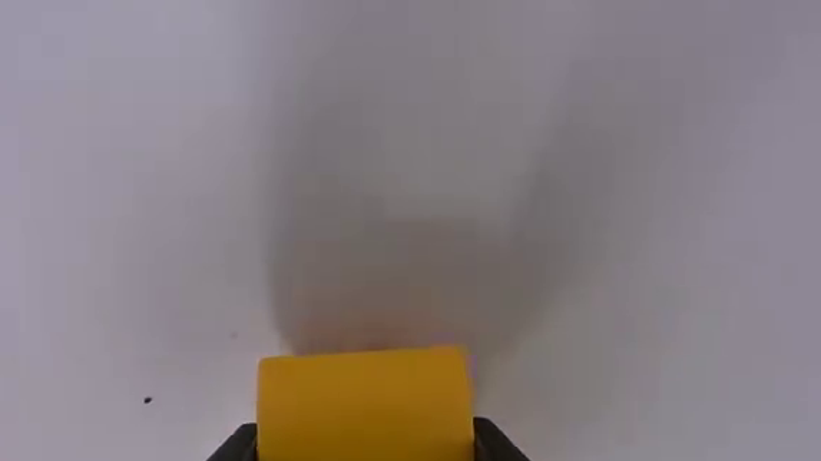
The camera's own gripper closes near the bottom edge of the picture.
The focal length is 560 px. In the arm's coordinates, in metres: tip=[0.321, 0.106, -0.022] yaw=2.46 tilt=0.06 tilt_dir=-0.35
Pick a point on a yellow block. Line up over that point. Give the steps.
Yellow block: pixel (364, 433)
Going straight down, the gripper lands at: (368, 453)
Error right in the image ≈ 0.001 m
Error up in the image ≈ 0.015 m
Image right, in the arm's axes = (cos(yaw), sin(yaw)) = (cos(2.46), sin(2.46)) = (-0.777, 0.630)
Image up, in the arm's axes = (-sin(yaw), cos(yaw)) = (-0.630, -0.777)
Move = error right * image right + error up * image up = 0.001 * (-0.777, 0.630) + 0.015 * (-0.630, -0.777) = (-0.010, -0.011) m
New position = tip + move = (0.321, 0.106) + (-0.010, -0.011) = (0.311, 0.095) m
Distance to move = sqrt((-0.010)^2 + (-0.011)^2) = 0.015 m
Lined up before moving (within 0.02 m)? 0.015 < 0.02, so yes
